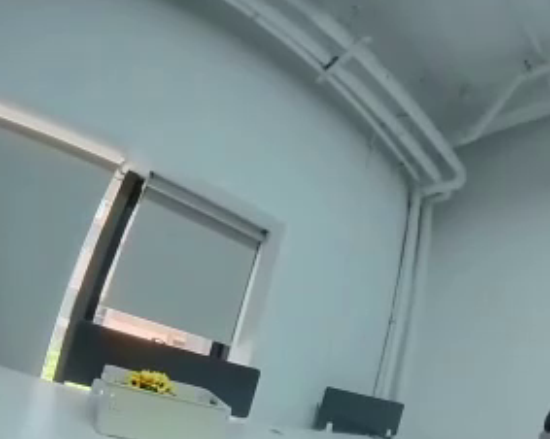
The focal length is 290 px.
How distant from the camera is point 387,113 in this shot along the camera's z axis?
197.6cm

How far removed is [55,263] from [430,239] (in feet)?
8.347

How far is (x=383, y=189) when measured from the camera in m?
2.233

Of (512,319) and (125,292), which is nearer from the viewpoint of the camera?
(125,292)

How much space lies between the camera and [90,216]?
117.4 cm

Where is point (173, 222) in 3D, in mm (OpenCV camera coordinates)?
(-498, 0, 1439)

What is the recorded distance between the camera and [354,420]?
137.9cm

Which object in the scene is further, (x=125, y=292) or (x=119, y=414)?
(x=125, y=292)

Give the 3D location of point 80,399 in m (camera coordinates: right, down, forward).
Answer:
(-0.631, 0.535, 0.699)

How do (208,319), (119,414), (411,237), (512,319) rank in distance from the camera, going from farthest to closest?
1. (411,237)
2. (512,319)
3. (208,319)
4. (119,414)

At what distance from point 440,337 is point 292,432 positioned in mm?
1335

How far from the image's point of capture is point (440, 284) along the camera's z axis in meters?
2.066

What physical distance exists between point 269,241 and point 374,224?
840 millimetres

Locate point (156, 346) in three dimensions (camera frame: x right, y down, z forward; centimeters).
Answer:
(-45.1, 46.0, 97.6)

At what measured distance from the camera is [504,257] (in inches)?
71.48

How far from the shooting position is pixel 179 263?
1395 millimetres

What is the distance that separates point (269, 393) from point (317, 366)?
351 mm

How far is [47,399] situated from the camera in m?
0.592

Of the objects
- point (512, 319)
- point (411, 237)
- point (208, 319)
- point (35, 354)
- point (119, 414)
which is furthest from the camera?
point (411, 237)

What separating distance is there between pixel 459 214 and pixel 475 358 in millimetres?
1158

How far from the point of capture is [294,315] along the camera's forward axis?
57.93 inches

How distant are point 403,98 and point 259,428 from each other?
204.1 centimetres

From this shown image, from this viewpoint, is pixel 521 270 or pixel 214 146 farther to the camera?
pixel 521 270
